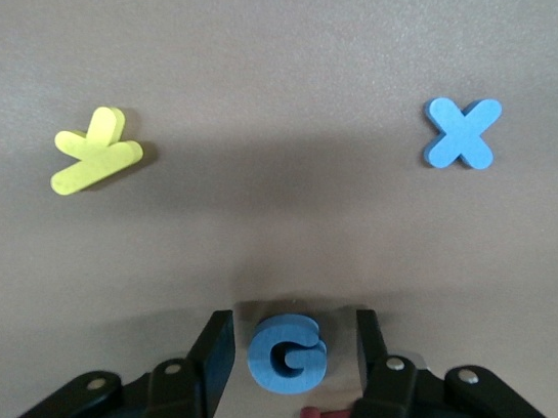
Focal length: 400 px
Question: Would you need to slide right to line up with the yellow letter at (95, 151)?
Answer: no

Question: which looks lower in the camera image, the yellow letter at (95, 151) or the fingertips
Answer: the fingertips

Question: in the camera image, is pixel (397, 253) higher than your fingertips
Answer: yes

